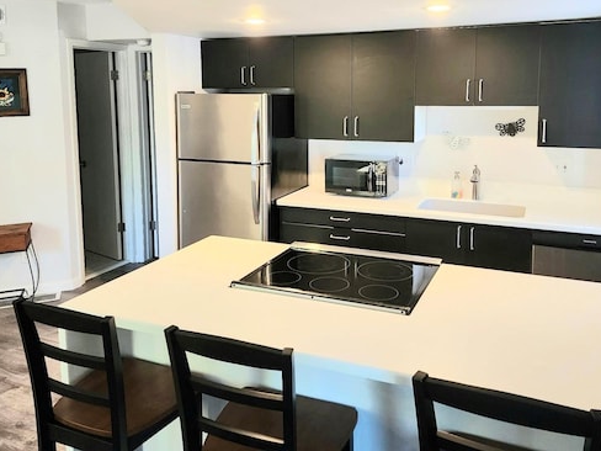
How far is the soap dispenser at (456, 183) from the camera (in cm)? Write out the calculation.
Opposite edges: (456, 171), (456, 199)
True size ≈ 21.1 cm
Size in pixels = 199 − 171 = 28 px
Focal length ≈ 530 px
Depth = focal length × true size / size in pixels = 530 × 21.1 / 28 = 399.4 cm
